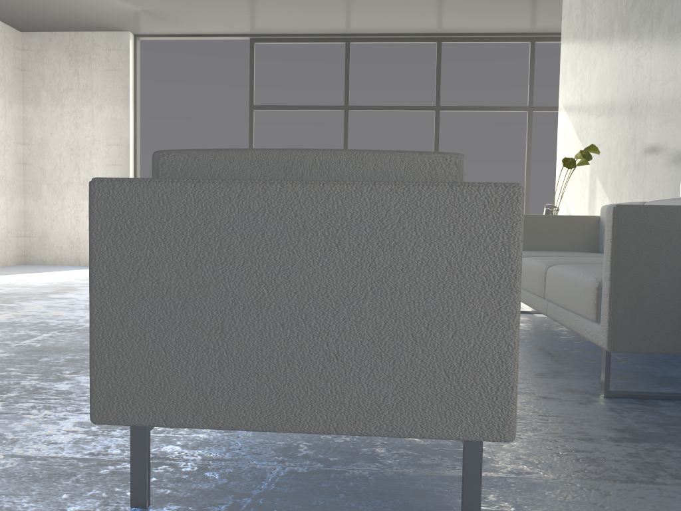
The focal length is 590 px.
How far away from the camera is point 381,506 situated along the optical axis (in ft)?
3.58

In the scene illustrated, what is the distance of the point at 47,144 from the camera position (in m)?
6.36

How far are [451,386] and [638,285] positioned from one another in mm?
1019

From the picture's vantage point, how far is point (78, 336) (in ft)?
8.56

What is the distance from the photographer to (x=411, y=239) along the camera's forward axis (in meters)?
0.99

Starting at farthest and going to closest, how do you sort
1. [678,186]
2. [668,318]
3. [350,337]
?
[678,186] > [668,318] > [350,337]

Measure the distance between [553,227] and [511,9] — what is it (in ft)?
9.34

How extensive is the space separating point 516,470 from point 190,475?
0.69 m

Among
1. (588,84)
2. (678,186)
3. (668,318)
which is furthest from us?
(588,84)

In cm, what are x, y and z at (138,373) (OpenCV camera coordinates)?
(-35, 21, 103)

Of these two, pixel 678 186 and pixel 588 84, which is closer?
pixel 678 186

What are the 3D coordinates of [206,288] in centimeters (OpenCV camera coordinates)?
(-23, 6, 102)

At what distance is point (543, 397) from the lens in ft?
5.92

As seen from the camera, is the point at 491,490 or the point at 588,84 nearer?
the point at 491,490

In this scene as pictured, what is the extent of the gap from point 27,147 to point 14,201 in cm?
61

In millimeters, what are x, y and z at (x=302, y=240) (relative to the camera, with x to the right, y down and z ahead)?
(-65, -25, 1001)

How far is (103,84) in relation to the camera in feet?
20.6

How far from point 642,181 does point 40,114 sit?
5.88m

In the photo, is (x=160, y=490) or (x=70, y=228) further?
(x=70, y=228)

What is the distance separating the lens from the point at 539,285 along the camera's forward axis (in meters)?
2.47

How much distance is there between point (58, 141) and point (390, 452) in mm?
6146

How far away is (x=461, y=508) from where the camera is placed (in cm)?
103

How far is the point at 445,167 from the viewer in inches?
41.0
